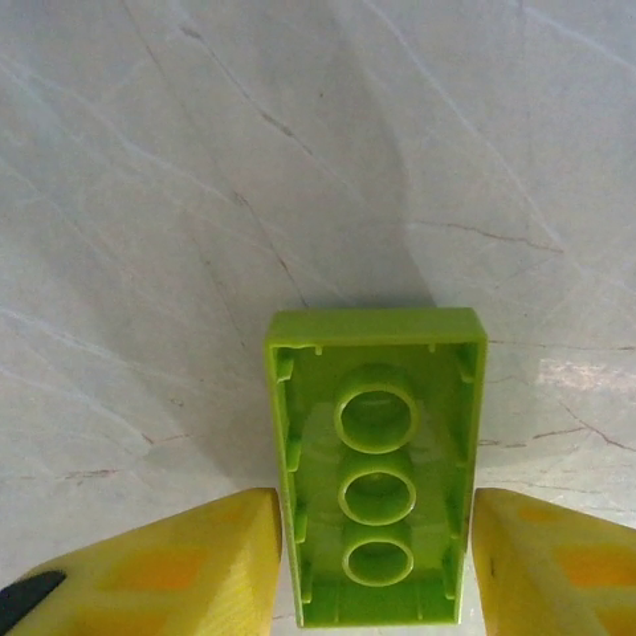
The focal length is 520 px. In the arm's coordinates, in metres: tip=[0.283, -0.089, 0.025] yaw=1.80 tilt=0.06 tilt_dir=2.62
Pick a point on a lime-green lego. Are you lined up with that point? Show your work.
Lime-green lego: at (376, 387)
Spot straight below the gripper: (375, 516)
Offset right in the picture ≈ 0.001 m
Offset up in the picture ≈ 0.029 m
Picture right, in the arm's axes = (cos(yaw), sin(yaw)) = (cos(1.80), sin(1.80)) = (-0.227, 0.974)
Picture up, in the arm's axes = (-sin(yaw), cos(yaw)) = (-0.974, -0.227)
Move = offset right · picture right + offset up · picture up = 0.001 · (-0.227, 0.974) + 0.029 · (-0.974, -0.227) = (-0.028, -0.006) m
New position = tip + move = (0.283, -0.089) + (-0.028, -0.006) = (0.255, -0.095) m
Distance to move = √((-0.028)² + (-0.006)²) = 0.029 m
Lined up (within 0.02 m)? 0.029 ≥ 0.02, so no
